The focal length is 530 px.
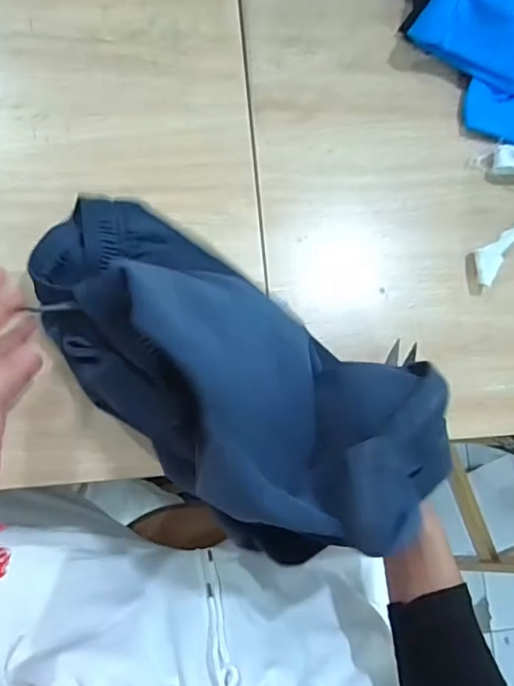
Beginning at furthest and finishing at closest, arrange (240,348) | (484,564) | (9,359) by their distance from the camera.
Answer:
(484,564)
(240,348)
(9,359)

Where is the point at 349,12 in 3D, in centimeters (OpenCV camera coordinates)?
(9.9, -36.4, 65.0)

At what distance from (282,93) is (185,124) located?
11.1cm

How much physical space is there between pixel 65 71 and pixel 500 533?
1428 mm

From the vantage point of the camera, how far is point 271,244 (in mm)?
572

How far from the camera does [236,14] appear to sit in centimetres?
62.6

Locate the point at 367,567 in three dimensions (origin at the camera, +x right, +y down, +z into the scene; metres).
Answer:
(0.118, 0.244, 0.565)

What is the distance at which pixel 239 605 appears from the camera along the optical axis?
48.3 centimetres

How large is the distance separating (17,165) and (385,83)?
16.08 inches

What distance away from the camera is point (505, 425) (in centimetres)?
58.1

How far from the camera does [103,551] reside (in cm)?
54.2

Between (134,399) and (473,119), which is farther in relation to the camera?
(473,119)

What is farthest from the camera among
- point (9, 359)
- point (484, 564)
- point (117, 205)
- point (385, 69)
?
point (484, 564)

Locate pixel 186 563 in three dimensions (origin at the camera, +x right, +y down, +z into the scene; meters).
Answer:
(-0.075, 0.234, 0.542)

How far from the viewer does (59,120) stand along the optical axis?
0.56 meters

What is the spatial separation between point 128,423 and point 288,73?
415 millimetres

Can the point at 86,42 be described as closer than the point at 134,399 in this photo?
No

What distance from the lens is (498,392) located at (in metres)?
0.58

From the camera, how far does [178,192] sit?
570mm

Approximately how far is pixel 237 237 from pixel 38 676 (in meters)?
0.45

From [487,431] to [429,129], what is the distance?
13.19 inches

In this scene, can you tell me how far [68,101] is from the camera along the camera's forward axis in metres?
0.56

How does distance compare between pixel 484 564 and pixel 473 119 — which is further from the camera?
pixel 484 564
